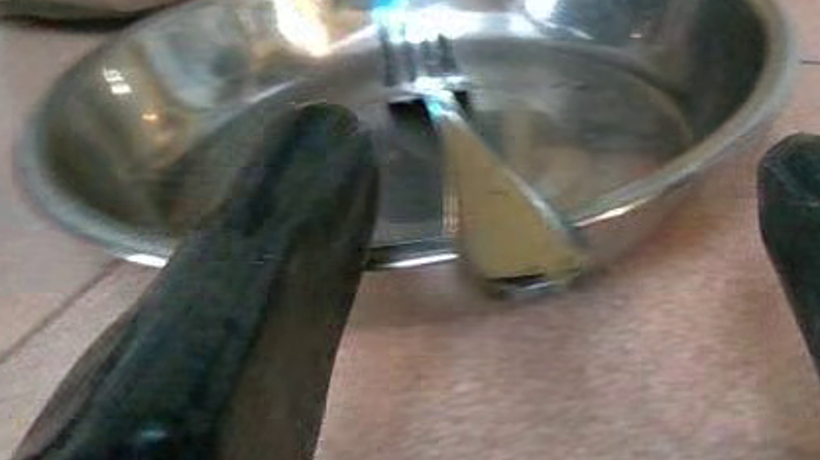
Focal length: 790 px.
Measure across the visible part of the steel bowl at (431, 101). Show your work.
Actual span ≈ 15.3 cm
Endpoints: (39, 106), (782, 98)
Span in the image = sqrt((782 - 39)^2 + (106 - 98)^2) = 743 px
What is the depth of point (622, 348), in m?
0.136
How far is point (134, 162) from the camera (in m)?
0.178
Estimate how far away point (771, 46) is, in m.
0.164
